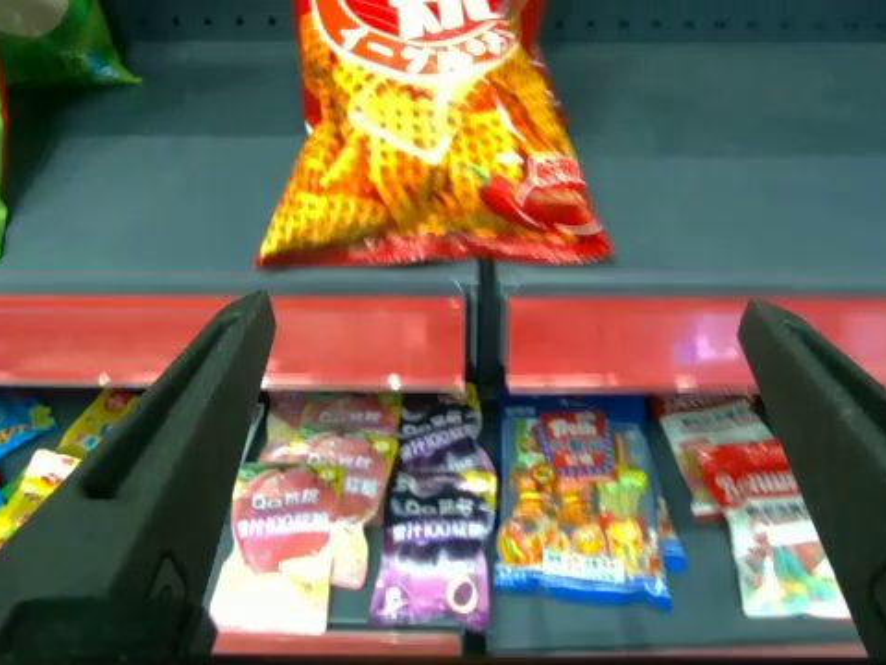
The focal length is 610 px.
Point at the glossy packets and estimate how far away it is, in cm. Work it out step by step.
Pixel: (560, 518)
Opposite edges: (502, 502), (659, 502)
Span in the image = 659 - 502 = 157 px
Real span ≈ 13.6 cm
Depth = focal length × real span / span in the image = 610 × 13.6 / 157 = 52.8 cm
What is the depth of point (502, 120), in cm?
21.3
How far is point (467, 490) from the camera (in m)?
0.540
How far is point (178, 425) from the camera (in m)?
0.088
